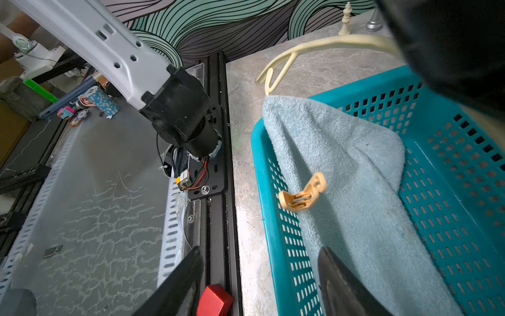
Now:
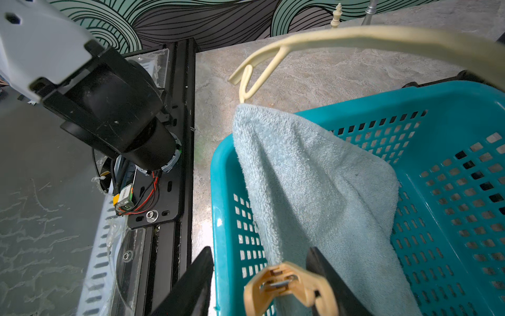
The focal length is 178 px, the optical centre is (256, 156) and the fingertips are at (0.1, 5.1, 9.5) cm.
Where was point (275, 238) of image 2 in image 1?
[296, 178]
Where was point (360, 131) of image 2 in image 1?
[364, 106]
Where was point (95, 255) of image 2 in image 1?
[167, 220]
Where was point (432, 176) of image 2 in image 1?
[436, 140]
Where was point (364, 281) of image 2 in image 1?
[372, 220]
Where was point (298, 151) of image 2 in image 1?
[311, 124]
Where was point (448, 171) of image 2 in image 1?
[449, 133]
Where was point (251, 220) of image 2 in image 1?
[280, 172]
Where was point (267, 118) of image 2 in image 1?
[286, 102]
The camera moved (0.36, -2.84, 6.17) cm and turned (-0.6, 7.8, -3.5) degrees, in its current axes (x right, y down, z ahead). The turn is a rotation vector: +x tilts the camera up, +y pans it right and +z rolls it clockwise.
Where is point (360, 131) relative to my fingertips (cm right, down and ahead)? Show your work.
In image 1: (364, 106)
Lens distortion: small
With the camera's turn undone = (364, 106) rotated by (0.6, -7.8, 3.5) degrees = (336, 113)
Parallax in x = 336 - 360 = -24 px
Pixels from centre = 336 - 256 = 80 px
Depth = (focal length * move right - pixels from centre * move ahead) / parallax = (178 * 0.36 - 80 * 6.17) / (-24) = (64.08 - 493.6) / (-24) = -429.52 / (-24) = 17.9 cm
Right of the camera = (x - centre x) * depth / focal length = (360 - 256) * 17.9 / 178 = 10.5 cm
Down from the camera = (y - centre y) * depth / focal length = (131 - 156) * 17.9 / 178 = -2.5 cm
Offset = (right, down, depth) - fingertips = (10.5, -2.5, 17.9) - (0.1, 5.1, 9.5) = (10.4, -7.6, 8.4) cm
Between the fingers? no
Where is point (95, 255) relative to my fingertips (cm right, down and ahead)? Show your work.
In image 1: (167, 220)
Lens distortion: small
With the camera's turn undone = (167, 220) rotated by (0.6, -7.8, 3.5) degrees = (131, 216)
Parallax in y = 216 - 255 = -39 px
Pixels from centre = 216 - 156 = 60 px
Depth = (focal length * move down - pixels from centre * move ahead) / parallax = (178 * (-2.84) - 60 * 6.17) / (-39) = (-505.52 - 370.2) / (-39) = -875.72 / (-39) = 22.5 cm
Right of the camera: about -20.6 cm
Down from the camera: about 11.7 cm
Offset = (right, down, depth) - fingertips = (-20.6, 11.7, 22.5) - (0.1, 5.1, 9.5) = (-20.7, 6.6, 13.0) cm
Between the fingers? no
